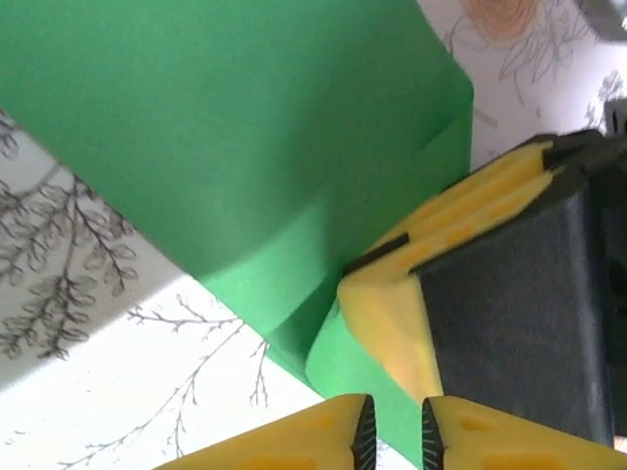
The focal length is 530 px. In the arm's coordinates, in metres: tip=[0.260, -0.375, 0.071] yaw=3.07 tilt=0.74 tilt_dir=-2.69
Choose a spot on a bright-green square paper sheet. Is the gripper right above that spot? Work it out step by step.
Bright-green square paper sheet: at (232, 65)
Where the gripper would land: (272, 343)
Gap right in the image: about -0.008 m
Gap up in the image: about 0.069 m
Image right, in the arm's axes = (cos(yaw), sin(yaw)) = (cos(3.07), sin(3.07)) = (-0.997, 0.072)
Image up, in the arm's axes = (-sin(yaw), cos(yaw)) = (-0.072, -0.997)
Move = gap right * image right + gap up * image up = -0.008 * (-0.997, 0.072) + 0.069 * (-0.072, -0.997) = (0.003, -0.069) m
New position = tip + move = (0.260, -0.375) + (0.003, -0.069) = (0.263, -0.444) m
Length of the move = sqrt(0.003^2 + (-0.069)^2) = 0.069 m
Lined up (within 0.02 m)? 0.069 >= 0.02, so no
